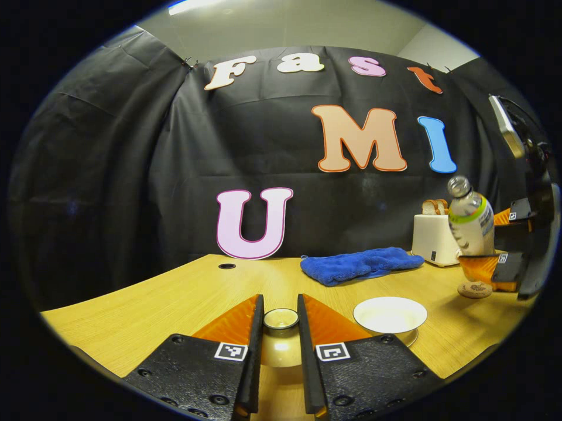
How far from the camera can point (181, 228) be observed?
0.723m

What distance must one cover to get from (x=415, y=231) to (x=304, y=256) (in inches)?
19.43

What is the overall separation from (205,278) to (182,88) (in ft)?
3.799

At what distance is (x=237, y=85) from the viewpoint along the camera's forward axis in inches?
30.98

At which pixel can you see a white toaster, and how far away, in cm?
(434, 240), 47.2 cm

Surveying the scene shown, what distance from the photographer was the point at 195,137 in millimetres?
795

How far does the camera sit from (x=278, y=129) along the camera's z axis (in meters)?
0.762

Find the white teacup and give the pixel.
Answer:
(390, 314)

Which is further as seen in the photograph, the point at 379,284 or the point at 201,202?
the point at 201,202

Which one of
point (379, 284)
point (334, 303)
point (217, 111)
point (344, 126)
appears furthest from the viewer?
point (217, 111)

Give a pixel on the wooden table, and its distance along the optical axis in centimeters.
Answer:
(153, 304), 25.6 centimeters

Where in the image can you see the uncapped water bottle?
(470, 219)

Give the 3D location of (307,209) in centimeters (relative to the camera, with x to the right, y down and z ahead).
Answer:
(10.6, -0.7, 75.4)

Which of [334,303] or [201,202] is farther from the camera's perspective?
[201,202]

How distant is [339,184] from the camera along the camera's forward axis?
73.3 centimetres

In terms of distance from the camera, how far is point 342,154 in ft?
2.330

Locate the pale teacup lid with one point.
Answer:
(280, 345)

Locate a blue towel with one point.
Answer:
(361, 264)

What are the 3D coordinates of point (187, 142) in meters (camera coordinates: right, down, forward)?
(-0.458, -0.377, 0.776)

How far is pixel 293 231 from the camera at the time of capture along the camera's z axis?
2.494 ft

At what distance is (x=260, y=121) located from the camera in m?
0.776

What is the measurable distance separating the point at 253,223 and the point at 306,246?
24.8 cm

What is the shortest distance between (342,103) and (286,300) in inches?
35.85
